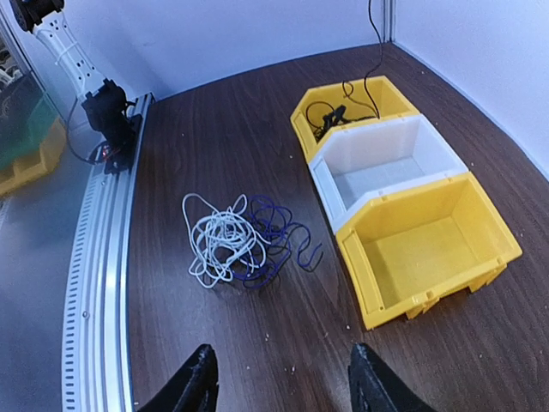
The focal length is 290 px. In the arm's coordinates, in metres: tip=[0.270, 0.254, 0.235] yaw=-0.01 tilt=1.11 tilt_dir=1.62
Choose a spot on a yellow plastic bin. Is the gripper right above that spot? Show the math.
Yellow plastic bin: pixel (431, 240)
Where the gripper would land: (312, 390)
Error right in the picture ≈ 0.166 m
Error up in the picture ≈ 0.162 m
Picture right, in the arm's axes = (cos(yaw), sin(yaw)) = (cos(-0.01), sin(-0.01)) = (1.000, -0.010)
Picture up, in the arm's axes = (-sin(yaw), cos(yaw)) = (0.010, 1.000)
Move = error right * picture right + error up * picture up = 0.166 * (1.000, -0.010) + 0.162 * (0.010, 1.000) = (0.168, 0.160) m
Target = tip + move = (0.270, 0.254) + (0.168, 0.160) = (0.438, 0.414) m
Length of the move = sqrt(0.168^2 + 0.160^2) = 0.232 m
Lined up (within 0.02 m)? 0.232 >= 0.02, so no
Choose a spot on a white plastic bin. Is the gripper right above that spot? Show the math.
White plastic bin: pixel (369, 162)
Where the gripper would land: (312, 390)
Error right in the picture ≈ 0.108 m
Error up in the picture ≈ 0.299 m
Picture right, in the arm's axes = (cos(yaw), sin(yaw)) = (cos(-0.01), sin(-0.01)) = (1.000, -0.010)
Picture up, in the arm's axes = (-sin(yaw), cos(yaw)) = (0.010, 1.000)
Move = error right * picture right + error up * picture up = 0.108 * (1.000, -0.010) + 0.299 * (0.010, 1.000) = (0.111, 0.298) m
Target = tip + move = (0.270, 0.254) + (0.111, 0.298) = (0.381, 0.552) m
Length of the move = sqrt(0.111^2 + 0.298^2) = 0.318 m
Lined up (within 0.02 m)? 0.318 >= 0.02, so no
